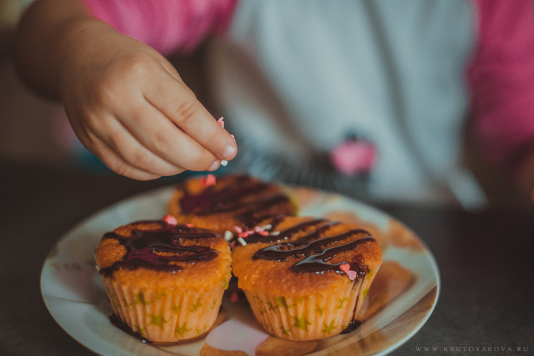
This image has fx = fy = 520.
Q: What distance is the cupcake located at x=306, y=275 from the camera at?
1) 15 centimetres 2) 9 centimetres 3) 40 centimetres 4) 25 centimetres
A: 4)
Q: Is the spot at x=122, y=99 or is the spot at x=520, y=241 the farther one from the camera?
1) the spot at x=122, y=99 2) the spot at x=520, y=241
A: 2)
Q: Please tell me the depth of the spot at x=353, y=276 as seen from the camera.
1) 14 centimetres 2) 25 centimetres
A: 2)
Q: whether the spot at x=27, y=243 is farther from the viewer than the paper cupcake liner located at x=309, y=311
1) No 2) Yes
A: 2)
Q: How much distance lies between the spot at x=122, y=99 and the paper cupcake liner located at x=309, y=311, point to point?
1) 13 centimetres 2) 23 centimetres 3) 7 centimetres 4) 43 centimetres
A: 1)
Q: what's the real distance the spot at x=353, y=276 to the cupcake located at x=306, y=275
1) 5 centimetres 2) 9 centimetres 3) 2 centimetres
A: 3)
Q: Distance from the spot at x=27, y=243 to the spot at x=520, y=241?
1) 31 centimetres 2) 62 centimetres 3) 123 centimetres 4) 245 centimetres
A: 1)
